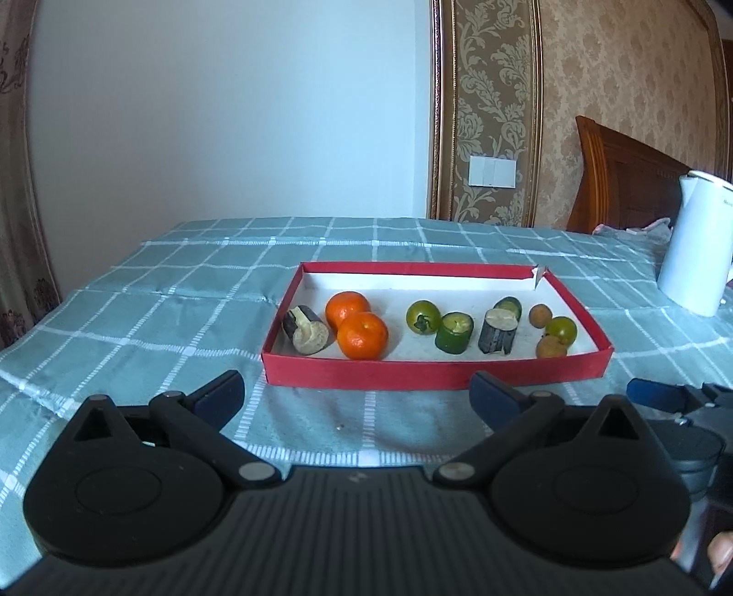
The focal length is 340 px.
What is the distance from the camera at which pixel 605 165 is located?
943mm

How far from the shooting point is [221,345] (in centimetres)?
31.4

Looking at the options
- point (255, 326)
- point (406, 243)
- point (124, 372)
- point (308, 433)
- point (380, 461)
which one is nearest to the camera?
point (380, 461)

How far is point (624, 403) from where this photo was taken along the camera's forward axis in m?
0.074

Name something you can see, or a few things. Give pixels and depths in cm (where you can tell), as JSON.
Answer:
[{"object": "red tray", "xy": [435, 373], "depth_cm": 24.9}, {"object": "white kettle", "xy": [697, 243]}]

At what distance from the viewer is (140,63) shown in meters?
0.647

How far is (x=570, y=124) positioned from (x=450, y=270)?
1.038m

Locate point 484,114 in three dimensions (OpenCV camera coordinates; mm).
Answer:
(366, -504, 842)

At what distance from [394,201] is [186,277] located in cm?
68.8

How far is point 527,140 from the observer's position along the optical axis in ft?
2.965

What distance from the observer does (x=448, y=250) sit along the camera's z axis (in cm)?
56.3

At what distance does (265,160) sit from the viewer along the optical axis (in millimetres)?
861

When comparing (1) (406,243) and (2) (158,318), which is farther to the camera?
(1) (406,243)

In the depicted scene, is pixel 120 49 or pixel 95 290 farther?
pixel 120 49

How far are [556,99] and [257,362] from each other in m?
1.242

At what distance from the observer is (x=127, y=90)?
0.670m

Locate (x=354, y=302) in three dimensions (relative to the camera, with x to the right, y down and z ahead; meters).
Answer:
(-0.003, 0.012, 0.320)

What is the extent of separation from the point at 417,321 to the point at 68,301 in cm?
49.4
